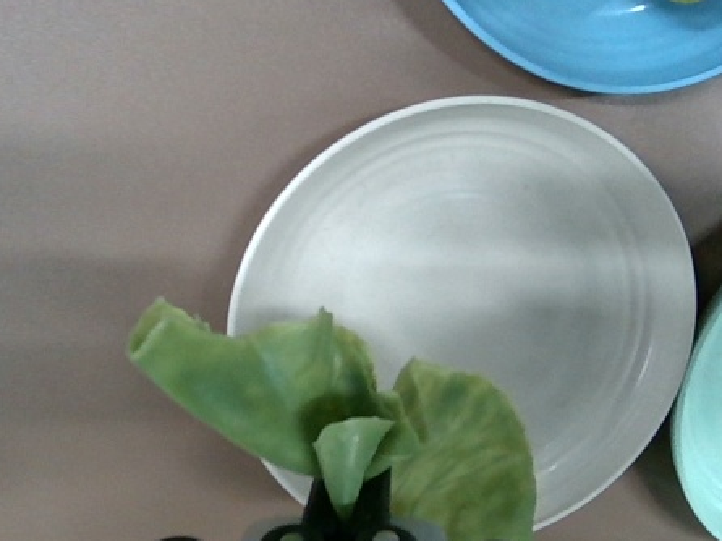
I need to know if the spot at pixel (x=384, y=75) is closer than 10 centimetres to the camera. Return a boolean.
=> False
Farther one, the spot at pixel (x=452, y=114) or the spot at pixel (x=288, y=324)?
=> The spot at pixel (x=452, y=114)
Estimate the distance that separates the spot at pixel (x=719, y=389) and the spot at pixel (x=452, y=114).
=> 19 centimetres
Distance from camera to the spot at pixel (x=225, y=444): does it exceed 18 centimetres? Return a boolean.
=> True
